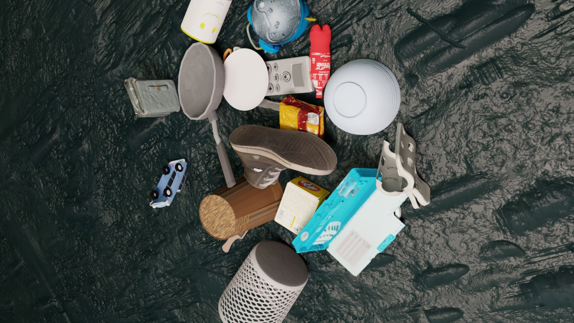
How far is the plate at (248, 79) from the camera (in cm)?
91.7
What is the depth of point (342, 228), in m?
0.796
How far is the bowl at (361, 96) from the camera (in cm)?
78.2
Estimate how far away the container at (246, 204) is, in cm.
92.8
